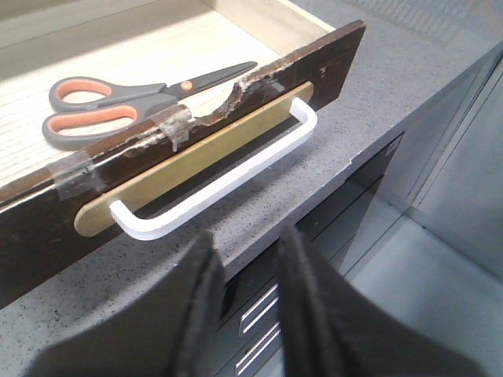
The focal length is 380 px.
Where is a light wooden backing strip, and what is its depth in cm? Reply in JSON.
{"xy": [147, 186], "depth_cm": 23.1}
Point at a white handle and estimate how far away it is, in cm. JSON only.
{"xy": [142, 229], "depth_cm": 21.1}
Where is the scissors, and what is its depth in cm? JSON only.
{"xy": [134, 102], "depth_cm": 30.9}
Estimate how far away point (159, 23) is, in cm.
39.7
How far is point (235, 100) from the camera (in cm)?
25.3
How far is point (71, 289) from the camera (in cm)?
33.6
